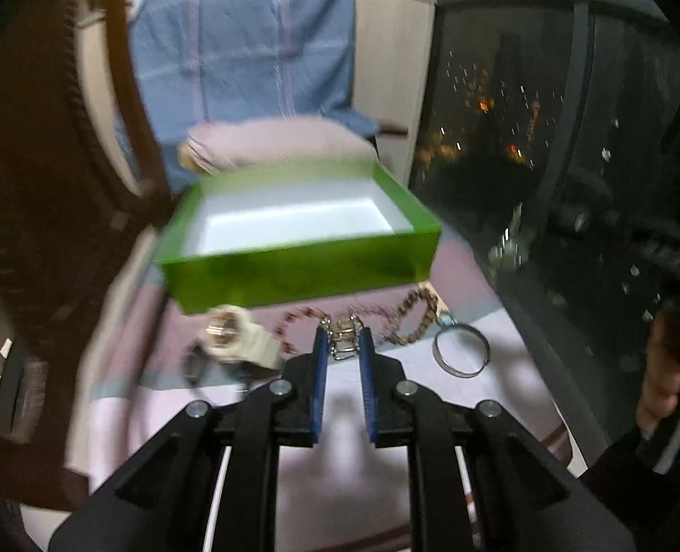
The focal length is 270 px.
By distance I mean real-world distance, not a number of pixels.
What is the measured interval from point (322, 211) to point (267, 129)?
0.973 feet

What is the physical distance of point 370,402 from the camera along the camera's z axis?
75 millimetres

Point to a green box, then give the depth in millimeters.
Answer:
(297,268), 236 millimeters

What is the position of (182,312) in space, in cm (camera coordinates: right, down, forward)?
(-16.2, 3.9, 24.5)

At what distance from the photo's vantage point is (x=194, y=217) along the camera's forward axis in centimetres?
31.1

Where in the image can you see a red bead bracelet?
[293,326]

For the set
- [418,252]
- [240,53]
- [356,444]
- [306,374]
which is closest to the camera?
[306,374]

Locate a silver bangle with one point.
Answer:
(462, 353)

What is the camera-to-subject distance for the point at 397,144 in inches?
45.47

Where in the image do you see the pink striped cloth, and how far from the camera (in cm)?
(386, 473), 15.2 cm

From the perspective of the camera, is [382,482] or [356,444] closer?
[382,482]

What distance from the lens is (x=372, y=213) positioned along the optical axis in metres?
0.396

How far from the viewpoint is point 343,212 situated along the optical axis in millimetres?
397

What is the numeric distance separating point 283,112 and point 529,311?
1122mm

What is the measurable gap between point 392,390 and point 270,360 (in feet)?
0.404

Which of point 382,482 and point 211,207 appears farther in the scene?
point 211,207

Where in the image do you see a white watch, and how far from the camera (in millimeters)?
(235, 339), 171 millimeters

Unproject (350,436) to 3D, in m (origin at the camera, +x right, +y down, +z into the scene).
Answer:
(0.007, 0.116, 0.173)

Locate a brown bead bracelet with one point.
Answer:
[413,317]

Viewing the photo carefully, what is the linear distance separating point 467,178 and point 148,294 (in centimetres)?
109.0

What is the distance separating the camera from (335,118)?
86.1 centimetres

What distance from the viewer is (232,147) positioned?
418 millimetres

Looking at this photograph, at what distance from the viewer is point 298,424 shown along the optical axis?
67 millimetres
